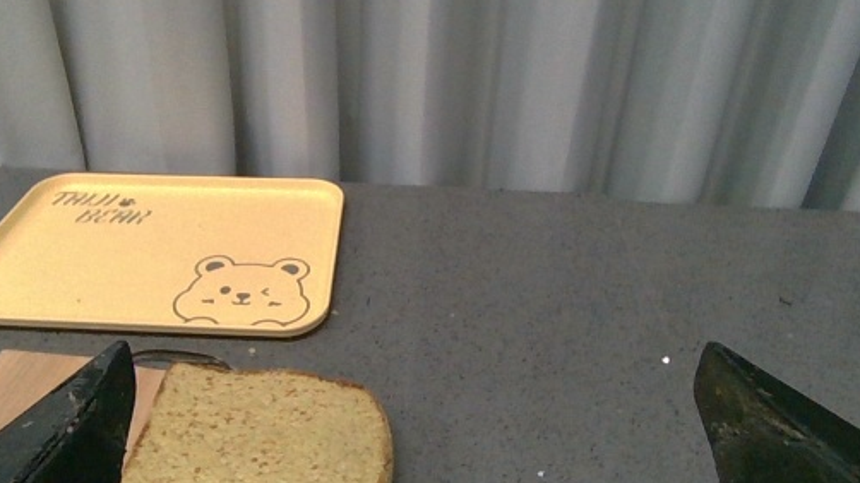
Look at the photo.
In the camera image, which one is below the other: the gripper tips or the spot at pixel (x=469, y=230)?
The gripper tips.
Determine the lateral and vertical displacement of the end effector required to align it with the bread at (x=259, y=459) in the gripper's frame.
Left by 5.7 cm, down by 24.5 cm.
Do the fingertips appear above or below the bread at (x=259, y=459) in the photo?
Above.
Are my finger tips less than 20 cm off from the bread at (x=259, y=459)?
No.
